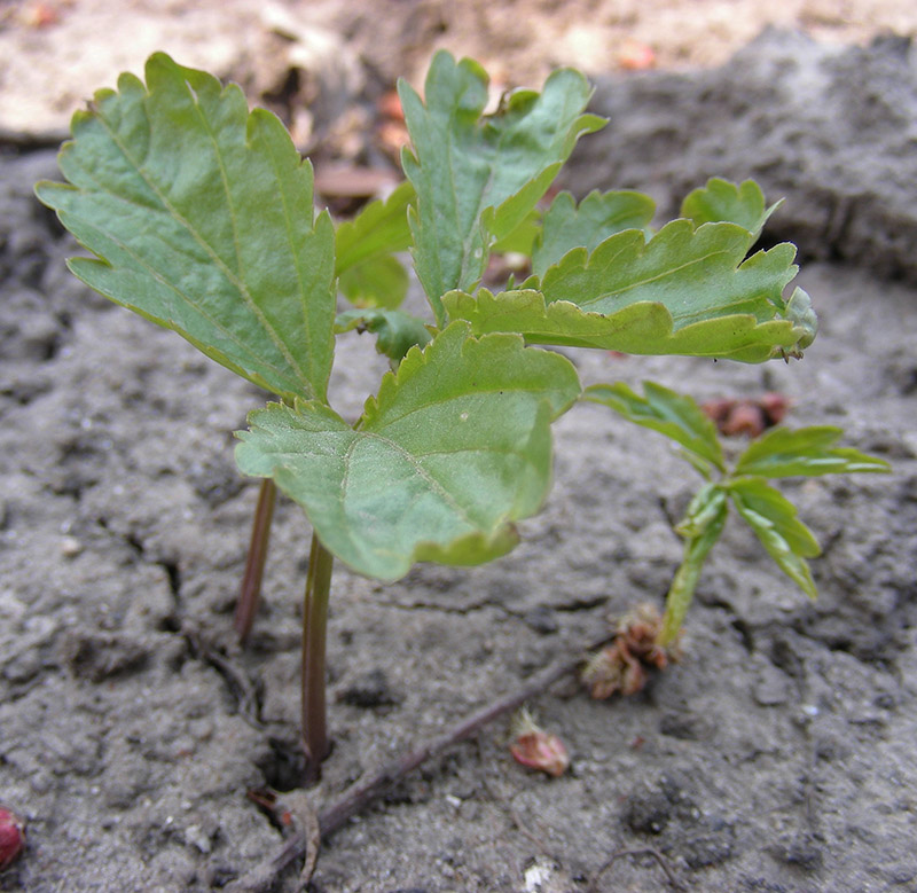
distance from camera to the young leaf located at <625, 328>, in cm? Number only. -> 9.4
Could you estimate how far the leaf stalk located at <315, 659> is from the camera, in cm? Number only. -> 11.0
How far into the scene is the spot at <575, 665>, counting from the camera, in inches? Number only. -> 5.1
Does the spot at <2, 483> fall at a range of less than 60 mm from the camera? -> No
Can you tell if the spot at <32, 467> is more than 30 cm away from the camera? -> No
